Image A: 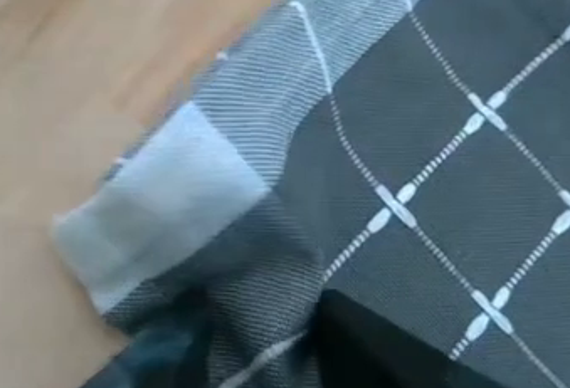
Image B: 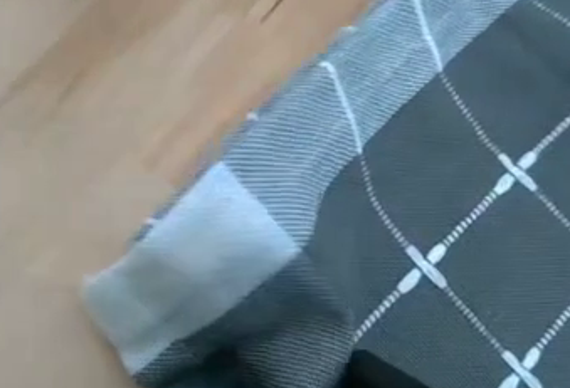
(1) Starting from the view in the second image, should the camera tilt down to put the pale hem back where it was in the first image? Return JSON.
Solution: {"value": "yes"}
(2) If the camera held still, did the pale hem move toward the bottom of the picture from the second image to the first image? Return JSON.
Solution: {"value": "no"}
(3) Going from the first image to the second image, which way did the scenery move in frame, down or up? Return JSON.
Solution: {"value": "down"}
